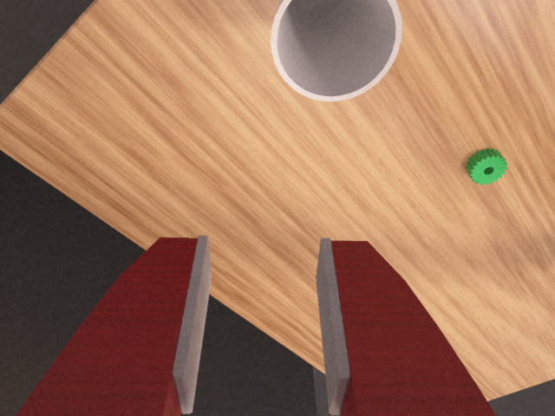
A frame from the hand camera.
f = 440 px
Input: Where along the depth axis is the gear at (486, 166), counting from the camera? No need to be exact.
Output: About 391 mm
Input: Where along the depth axis is the cup at (335, 45), counting from the camera? No need to be exact.
Output: About 280 mm
Input: Where along the depth axis is the point at (429, 100), counting from the camera? No need to be exact.
Output: About 363 mm
Input: Where along the depth axis is the point at (536, 346), counting from the camera? No need to be exact.
Output: About 601 mm
Input: Where along the depth axis is the point at (459, 351), counting from the camera? No need to be exact.
Output: About 605 mm
Input: Where along the depth axis is the point at (219, 108), counting from the camera? No need to be exact.
Output: About 364 mm
